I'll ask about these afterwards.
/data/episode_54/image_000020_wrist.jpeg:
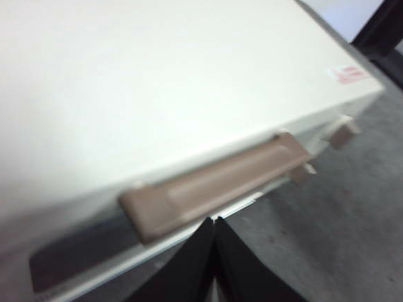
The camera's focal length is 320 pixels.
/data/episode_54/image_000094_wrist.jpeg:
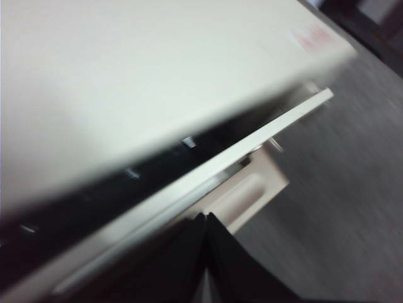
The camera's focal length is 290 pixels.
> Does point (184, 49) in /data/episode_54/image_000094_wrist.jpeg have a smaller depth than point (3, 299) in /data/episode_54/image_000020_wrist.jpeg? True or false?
true
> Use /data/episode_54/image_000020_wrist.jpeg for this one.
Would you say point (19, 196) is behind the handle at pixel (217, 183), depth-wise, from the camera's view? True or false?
false
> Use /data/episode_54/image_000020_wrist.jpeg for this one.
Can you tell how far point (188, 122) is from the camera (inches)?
7.2 inches
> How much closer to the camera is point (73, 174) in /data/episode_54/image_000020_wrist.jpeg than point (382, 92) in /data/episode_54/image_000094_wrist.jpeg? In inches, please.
19.5 inches
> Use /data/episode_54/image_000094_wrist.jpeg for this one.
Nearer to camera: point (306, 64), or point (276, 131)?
point (276, 131)
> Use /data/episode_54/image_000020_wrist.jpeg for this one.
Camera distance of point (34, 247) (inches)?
6.1 inches
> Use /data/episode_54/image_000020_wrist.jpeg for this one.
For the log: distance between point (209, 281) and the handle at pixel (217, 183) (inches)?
3.3 inches
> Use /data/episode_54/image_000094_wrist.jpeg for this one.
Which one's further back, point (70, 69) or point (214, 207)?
point (214, 207)
